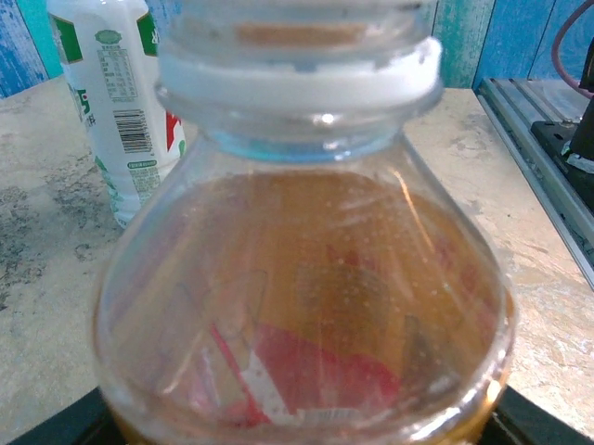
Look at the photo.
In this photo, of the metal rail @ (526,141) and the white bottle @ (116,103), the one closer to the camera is the white bottle.
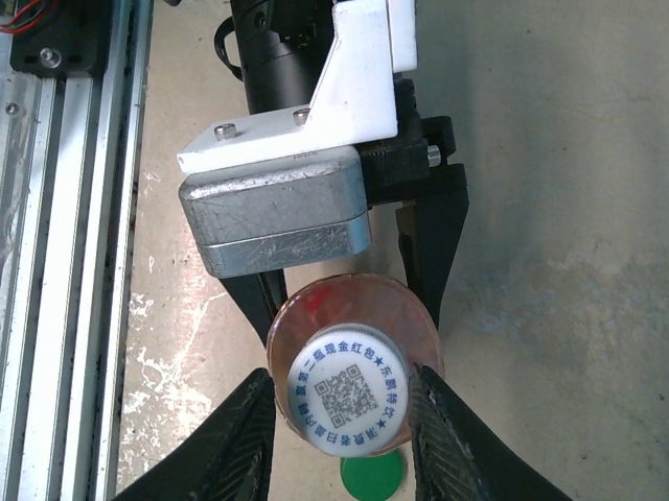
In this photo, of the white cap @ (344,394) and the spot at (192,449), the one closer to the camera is the spot at (192,449).
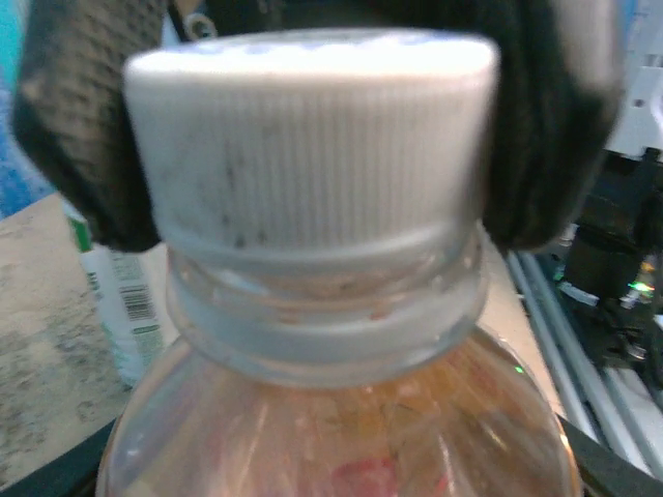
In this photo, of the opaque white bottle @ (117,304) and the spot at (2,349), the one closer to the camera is the opaque white bottle @ (117,304).
